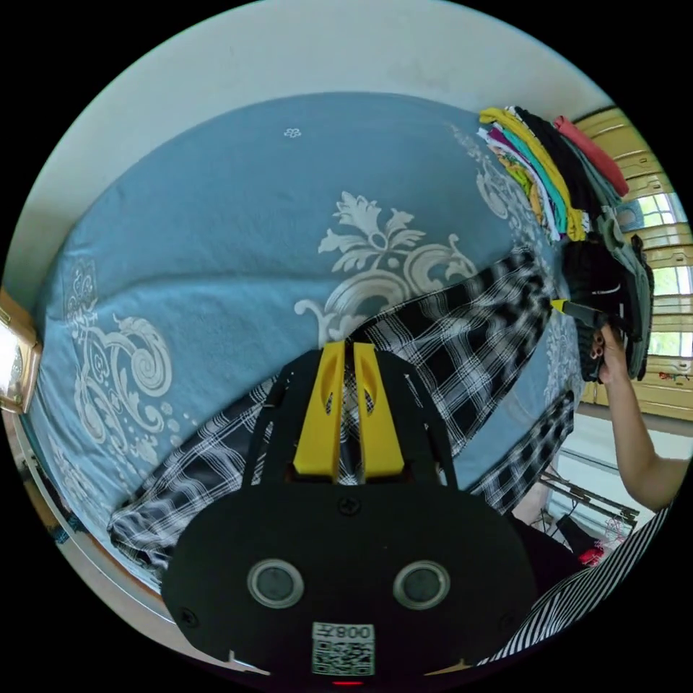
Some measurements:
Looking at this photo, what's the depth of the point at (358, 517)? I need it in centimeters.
4.4
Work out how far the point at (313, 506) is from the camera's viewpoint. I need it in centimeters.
4.6
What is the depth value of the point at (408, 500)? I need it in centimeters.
4.8
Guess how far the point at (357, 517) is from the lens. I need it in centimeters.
4.4
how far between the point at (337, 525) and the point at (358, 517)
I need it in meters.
0.006
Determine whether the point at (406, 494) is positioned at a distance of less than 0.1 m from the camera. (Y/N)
Y
